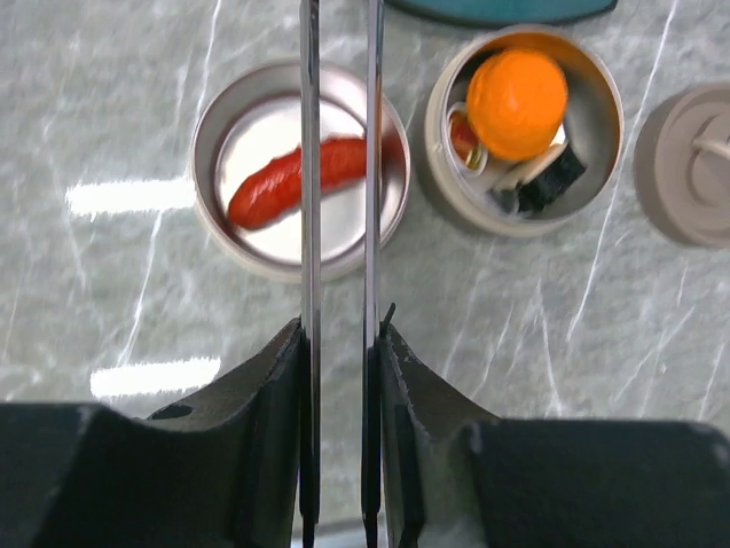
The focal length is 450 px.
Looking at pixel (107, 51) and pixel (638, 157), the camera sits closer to pixel (107, 51).
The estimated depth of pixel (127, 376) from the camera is 26.6 centimetres.
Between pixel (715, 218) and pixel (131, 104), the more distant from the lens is pixel (715, 218).
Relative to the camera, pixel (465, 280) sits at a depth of 30.2 centimetres.
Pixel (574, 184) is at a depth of 26.6 centimetres.
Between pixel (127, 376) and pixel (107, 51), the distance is 19.1 centimetres.
